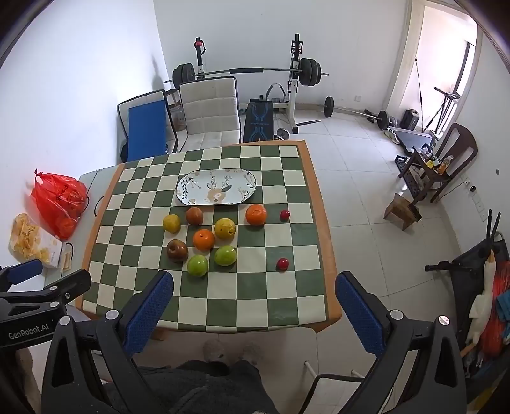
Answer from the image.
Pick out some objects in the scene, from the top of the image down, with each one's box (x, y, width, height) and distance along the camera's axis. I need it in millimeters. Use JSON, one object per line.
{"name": "barbell", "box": [164, 58, 165, 31], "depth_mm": 1493}
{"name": "white chair", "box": [179, 76, 62, 75], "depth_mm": 1184}
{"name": "white chair", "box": [117, 89, 61, 64], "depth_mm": 1040}
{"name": "barbell", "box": [324, 96, 73, 34], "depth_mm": 2009}
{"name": "blue board", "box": [127, 100, 39, 61], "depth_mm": 1110}
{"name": "white floral plate", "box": [176, 168, 80, 37], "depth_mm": 665}
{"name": "small wooden stool", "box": [383, 193, 39, 38], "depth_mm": 1237}
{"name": "orange fruit", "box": [245, 204, 22, 21], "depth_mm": 559}
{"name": "small red fruit", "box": [280, 209, 10, 12], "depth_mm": 587}
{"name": "yellow fruit", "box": [163, 214, 18, 19], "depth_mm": 550}
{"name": "yellow fruit", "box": [215, 218, 21, 21], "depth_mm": 533}
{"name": "orange fruit", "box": [192, 229, 23, 22], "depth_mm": 521}
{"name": "green apple", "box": [215, 245, 22, 21], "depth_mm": 503}
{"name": "green apple", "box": [187, 254, 21, 23], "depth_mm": 486}
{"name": "small red fruit", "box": [276, 258, 13, 14], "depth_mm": 508}

